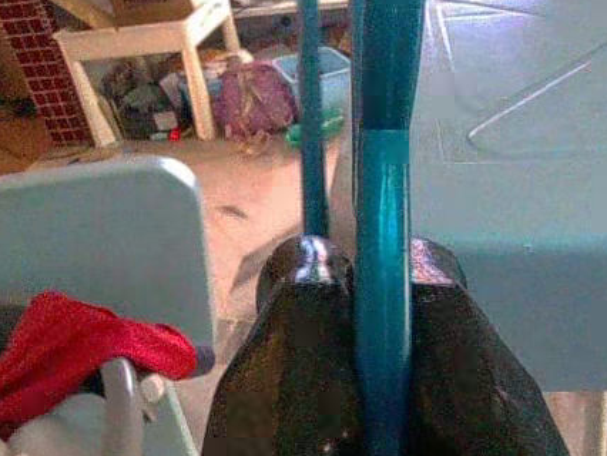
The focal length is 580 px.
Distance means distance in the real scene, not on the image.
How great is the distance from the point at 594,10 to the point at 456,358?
8.90 inches

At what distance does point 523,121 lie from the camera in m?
0.165

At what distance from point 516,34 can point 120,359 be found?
0.262 meters

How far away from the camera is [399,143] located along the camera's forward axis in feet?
0.241

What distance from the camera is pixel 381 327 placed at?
65 millimetres

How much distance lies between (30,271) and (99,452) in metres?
0.181

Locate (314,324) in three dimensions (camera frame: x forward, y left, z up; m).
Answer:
(0.069, -0.001, -0.011)

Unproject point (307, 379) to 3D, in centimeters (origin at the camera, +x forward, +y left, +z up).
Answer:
(6.2, 0.0, -1.6)

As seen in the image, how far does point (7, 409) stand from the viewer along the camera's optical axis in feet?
1.040

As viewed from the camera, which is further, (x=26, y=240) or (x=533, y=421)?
(x=26, y=240)

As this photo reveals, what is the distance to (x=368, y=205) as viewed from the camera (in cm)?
7.1

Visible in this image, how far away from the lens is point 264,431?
0.188ft

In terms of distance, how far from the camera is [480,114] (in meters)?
0.171

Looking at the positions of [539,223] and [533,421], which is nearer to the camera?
[533,421]

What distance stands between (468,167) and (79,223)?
0.328m

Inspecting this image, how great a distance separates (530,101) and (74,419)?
0.267 m

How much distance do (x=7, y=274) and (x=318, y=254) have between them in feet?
1.288

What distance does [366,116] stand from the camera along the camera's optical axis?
74 mm

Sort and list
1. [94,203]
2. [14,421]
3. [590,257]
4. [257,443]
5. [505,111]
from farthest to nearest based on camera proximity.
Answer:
[94,203]
[14,421]
[505,111]
[590,257]
[257,443]

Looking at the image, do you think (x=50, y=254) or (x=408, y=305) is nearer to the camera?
(x=408, y=305)

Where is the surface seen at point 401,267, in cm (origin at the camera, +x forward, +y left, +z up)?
(6.8, -1.2, -0.5)

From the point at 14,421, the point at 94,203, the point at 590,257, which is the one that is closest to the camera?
the point at 590,257

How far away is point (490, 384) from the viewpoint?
0.197ft
